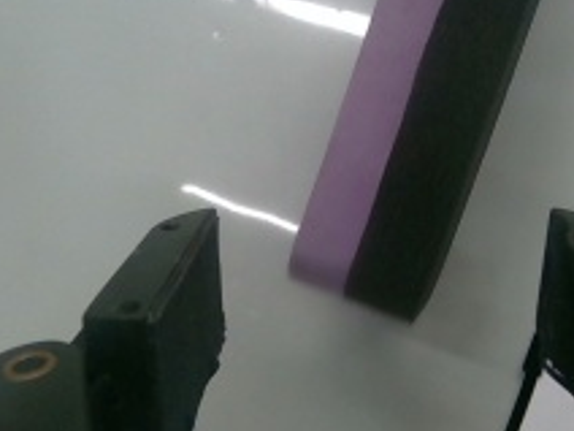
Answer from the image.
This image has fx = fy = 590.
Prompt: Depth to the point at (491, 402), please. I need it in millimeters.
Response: 151 mm

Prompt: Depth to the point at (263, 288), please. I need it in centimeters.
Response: 17.2 cm

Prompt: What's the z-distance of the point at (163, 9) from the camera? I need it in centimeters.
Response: 18.6 cm

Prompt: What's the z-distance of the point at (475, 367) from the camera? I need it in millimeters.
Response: 152 mm

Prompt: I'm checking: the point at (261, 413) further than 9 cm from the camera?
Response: yep

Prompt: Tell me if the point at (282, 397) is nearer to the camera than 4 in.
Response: nope

